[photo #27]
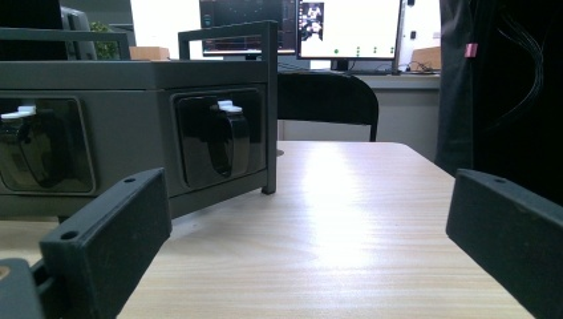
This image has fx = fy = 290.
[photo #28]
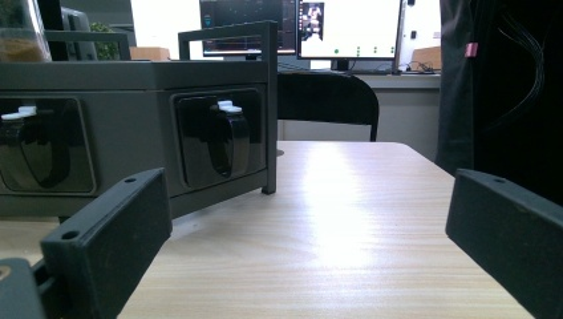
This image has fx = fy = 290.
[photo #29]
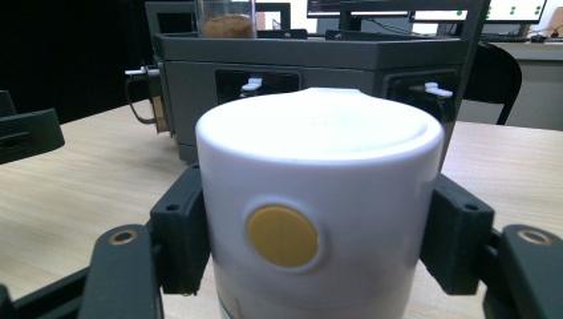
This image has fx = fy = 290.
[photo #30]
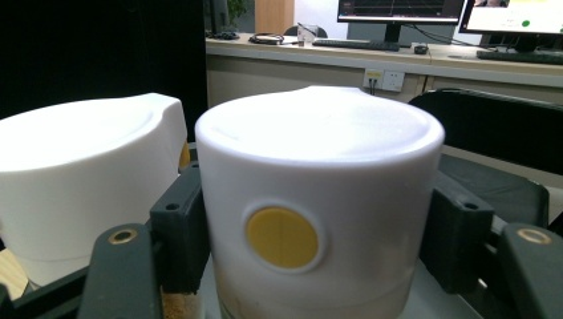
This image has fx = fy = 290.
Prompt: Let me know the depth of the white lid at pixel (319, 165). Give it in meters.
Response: 0.06m.

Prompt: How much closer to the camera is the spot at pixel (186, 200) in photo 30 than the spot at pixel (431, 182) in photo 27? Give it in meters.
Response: 0.33m.

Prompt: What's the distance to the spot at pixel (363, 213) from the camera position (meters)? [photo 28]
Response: 0.31m.

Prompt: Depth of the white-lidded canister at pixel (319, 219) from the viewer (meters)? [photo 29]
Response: 0.06m.

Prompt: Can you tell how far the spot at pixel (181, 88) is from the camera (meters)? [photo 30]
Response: 1.41m.

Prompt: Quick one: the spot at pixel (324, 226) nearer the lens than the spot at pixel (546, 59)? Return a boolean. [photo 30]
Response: True

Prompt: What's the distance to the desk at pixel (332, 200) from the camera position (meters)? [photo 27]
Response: 0.35m.

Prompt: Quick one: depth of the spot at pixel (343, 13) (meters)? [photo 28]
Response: 1.70m.

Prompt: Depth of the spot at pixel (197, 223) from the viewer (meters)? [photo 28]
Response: 0.29m.

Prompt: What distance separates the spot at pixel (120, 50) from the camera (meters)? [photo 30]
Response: 1.40m.

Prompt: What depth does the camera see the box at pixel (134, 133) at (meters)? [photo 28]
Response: 0.24m.

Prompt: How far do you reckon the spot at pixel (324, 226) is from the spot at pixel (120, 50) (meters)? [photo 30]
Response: 1.64m.

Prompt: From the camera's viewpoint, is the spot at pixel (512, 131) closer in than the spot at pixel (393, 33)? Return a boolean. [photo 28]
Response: True

